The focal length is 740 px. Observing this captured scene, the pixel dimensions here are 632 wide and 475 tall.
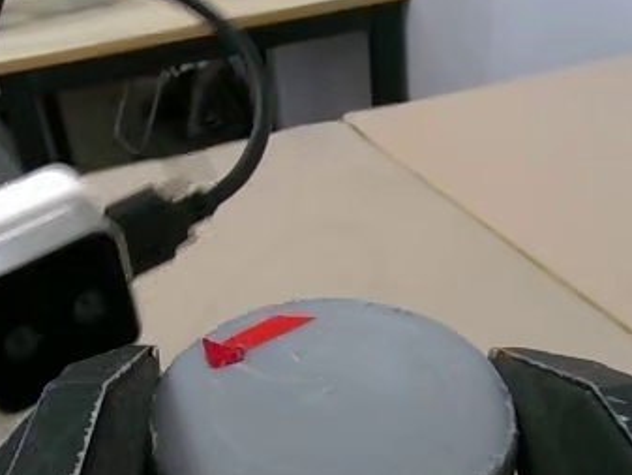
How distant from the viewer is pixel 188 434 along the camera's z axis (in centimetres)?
8.8

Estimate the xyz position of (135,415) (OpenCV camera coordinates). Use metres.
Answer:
(-0.022, 0.021, 0.086)

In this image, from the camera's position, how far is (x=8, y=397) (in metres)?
0.164

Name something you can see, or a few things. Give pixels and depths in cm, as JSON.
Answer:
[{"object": "lid", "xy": [334, 436], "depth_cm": 8.6}]

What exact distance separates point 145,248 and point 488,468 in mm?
129

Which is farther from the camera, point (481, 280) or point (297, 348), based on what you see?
point (481, 280)

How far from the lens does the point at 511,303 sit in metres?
0.425

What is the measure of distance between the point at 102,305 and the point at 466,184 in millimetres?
426

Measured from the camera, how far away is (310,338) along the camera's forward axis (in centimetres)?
10.7

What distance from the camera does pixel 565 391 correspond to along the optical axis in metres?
0.084

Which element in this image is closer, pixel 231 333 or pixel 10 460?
pixel 10 460

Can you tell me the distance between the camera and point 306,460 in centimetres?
8.3

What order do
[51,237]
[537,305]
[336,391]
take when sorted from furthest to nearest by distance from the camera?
[537,305]
[51,237]
[336,391]

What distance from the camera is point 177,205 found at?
19.9 cm

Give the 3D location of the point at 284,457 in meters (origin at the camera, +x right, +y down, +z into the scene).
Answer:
(-0.004, 0.026, 0.084)

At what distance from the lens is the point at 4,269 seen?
0.492 ft

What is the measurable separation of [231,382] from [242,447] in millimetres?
14
